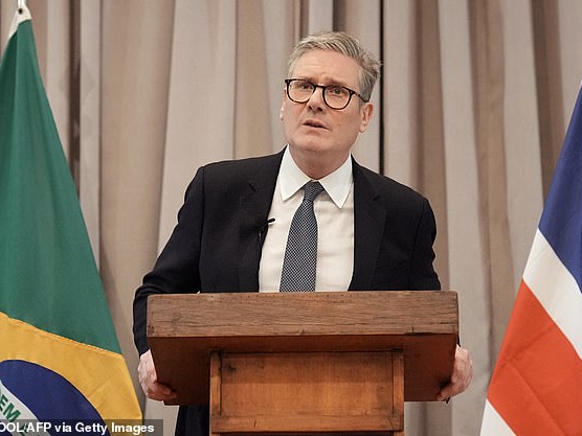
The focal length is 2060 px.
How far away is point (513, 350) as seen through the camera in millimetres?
5922

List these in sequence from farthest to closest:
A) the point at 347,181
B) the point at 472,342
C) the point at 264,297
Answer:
the point at 472,342
the point at 347,181
the point at 264,297

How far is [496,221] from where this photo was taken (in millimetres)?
7332

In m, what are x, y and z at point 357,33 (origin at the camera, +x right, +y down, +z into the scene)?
(0.24, -0.67, 7.49)

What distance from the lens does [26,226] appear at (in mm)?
6243

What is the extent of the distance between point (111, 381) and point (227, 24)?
168 cm

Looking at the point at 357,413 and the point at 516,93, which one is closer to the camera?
the point at 357,413

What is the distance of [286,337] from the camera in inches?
142

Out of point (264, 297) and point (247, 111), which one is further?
point (247, 111)

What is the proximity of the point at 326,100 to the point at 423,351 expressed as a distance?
161cm

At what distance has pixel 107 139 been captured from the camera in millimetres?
7355

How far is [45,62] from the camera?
7.34 m

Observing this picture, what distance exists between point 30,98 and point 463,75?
1.73 m

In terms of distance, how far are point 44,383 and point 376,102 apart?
1.93 metres

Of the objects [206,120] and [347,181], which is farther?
[206,120]

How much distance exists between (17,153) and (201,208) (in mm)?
1243

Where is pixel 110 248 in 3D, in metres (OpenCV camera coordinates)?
(-0.63, 0.11, 7.23)

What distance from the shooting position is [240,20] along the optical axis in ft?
24.6

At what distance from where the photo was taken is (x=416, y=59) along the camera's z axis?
298 inches

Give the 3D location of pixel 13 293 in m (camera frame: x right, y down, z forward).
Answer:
(-0.83, 0.23, 6.18)

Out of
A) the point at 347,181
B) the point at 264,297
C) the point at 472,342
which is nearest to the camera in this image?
the point at 264,297

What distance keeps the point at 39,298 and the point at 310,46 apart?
1.32 meters

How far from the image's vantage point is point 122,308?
281 inches
